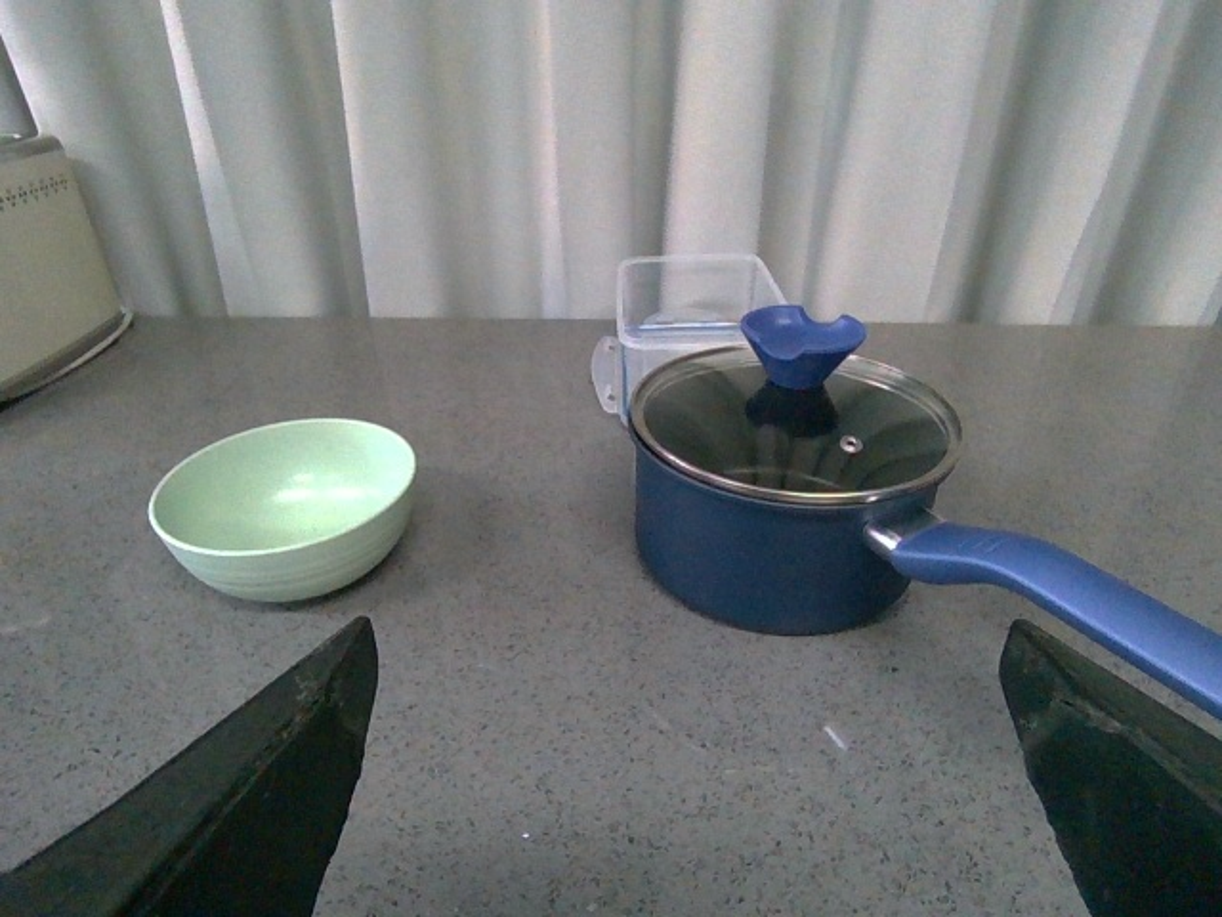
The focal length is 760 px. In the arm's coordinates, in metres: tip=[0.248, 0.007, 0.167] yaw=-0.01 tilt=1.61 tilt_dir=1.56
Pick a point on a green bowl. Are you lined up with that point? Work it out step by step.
Green bowl: pixel (287, 511)
Spot straight below the gripper: below the image
Gap right in the image ≈ -0.211 m
Gap up in the image ≈ 0.316 m
Image right, in the arm's axes = (cos(yaw), sin(yaw)) = (cos(-0.01), sin(-0.01)) = (1.000, -0.010)
Image up, in the arm's axes = (-sin(yaw), cos(yaw)) = (0.010, 1.000)
Move = gap right * image right + gap up * image up = -0.211 * (1.000, -0.010) + 0.316 * (0.010, 1.000) = (-0.208, 0.318) m
Goal = tip + move = (0.248, 0.007) + (-0.208, 0.318) = (0.040, 0.325) m
Length of the move = sqrt((-0.208)^2 + 0.318^2) = 0.380 m
Lined up (within 0.02 m)? 0.380 >= 0.02, so no
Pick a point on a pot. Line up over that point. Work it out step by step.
Pot: pixel (812, 520)
Spot straight below the gripper: below the image
Gap right in the image ≈ 0.078 m
Gap up in the image ≈ 0.211 m
Image right, in the arm's axes = (cos(yaw), sin(yaw)) = (cos(-0.01), sin(-0.01)) = (1.000, -0.010)
Image up, in the arm's axes = (-sin(yaw), cos(yaw)) = (0.010, 1.000)
Move = gap right * image right + gap up * image up = 0.078 * (1.000, -0.010) + 0.211 * (0.010, 1.000) = (0.080, 0.210) m
Goal = tip + move = (0.248, 0.007) + (0.080, 0.210) = (0.328, 0.217) m
Length of the move = sqrt(0.080^2 + 0.210^2) = 0.225 m
Lined up before the move (within 0.02 m)? 0.225 >= 0.02, so no
